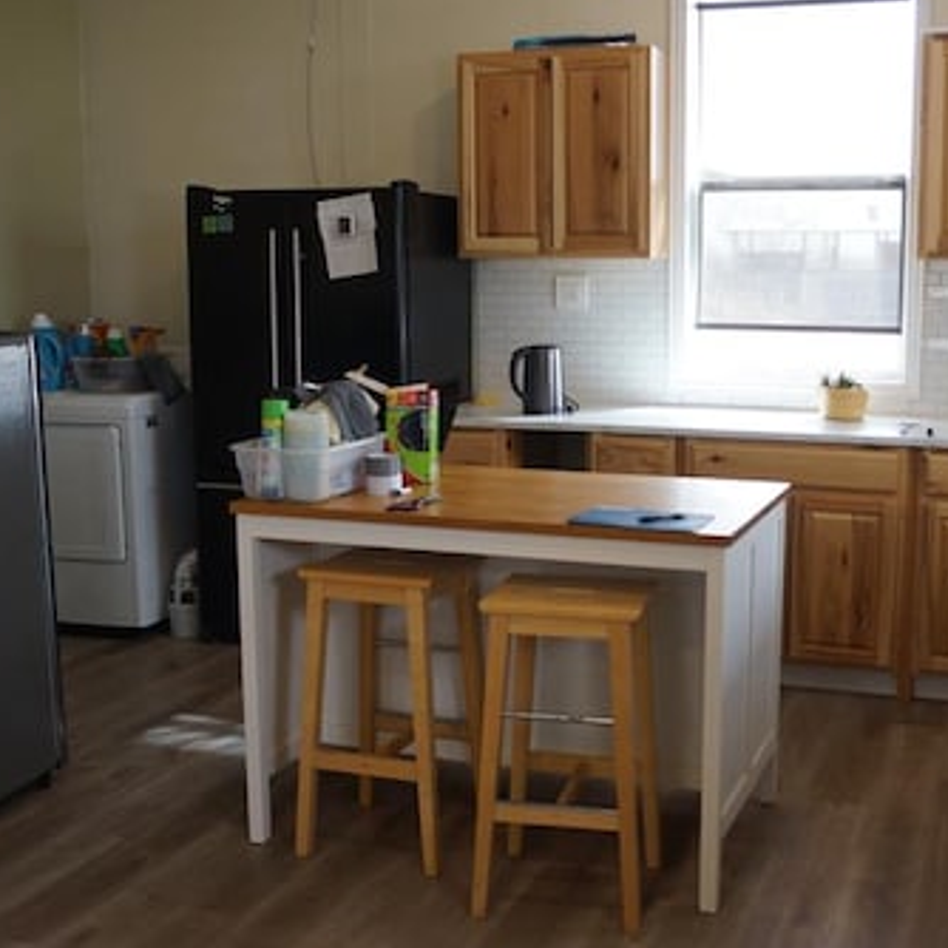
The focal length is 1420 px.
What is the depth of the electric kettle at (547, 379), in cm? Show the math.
Edge pixels: (542, 343), (542, 415)
Physical size: about 25.7 cm
Apparent size = 415 - 343 = 72 px
Distance from the camera = focal length * physical size / apparent size = 1420 * 25.7 / 72 = 506.9 cm
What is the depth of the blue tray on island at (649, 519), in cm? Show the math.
Edge pixels: (572, 515), (708, 523)
Physical size: about 29.6 cm
Apparent size = sqrt((708 - 572)^2 + (523 - 515)^2) = 136 px
Distance from the camera = focal length * physical size / apparent size = 1420 * 29.6 / 136 = 309.1 cm
